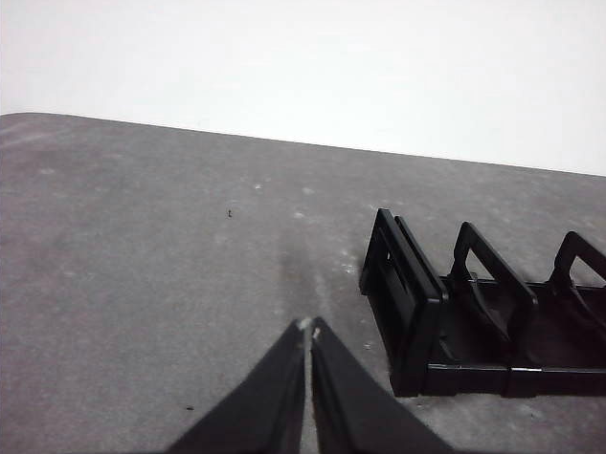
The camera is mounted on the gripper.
Q: What is the depth value of the spot at [472, 96]? Answer in a sentence.
A: The spot at [472, 96] appears at a camera distance of 69.1 cm.
Q: From where the camera sits, does the spot at [204, 329] lie nearer than the spot at [4, 63]?
A: Yep.
Q: Along the viewing direction, how far away is the spot at [359, 193]? Tell me briefly.
A: The scene depth at the spot at [359, 193] is 57.0 cm.
Q: dist the spot at [471, 40] to the spot at [115, 37]? Answer in a sentence.
A: The spot at [471, 40] and the spot at [115, 37] sit about 52.2 cm from each other.
Q: Length of the straight line joining the spot at [227, 115] and the spot at [359, 193]? Answer in a sentence.
A: The spot at [227, 115] and the spot at [359, 193] are 26.5 cm apart.
Q: The spot at [471, 40] — depth? Tell me briefly.
A: The depth of the spot at [471, 40] is 65.1 cm.
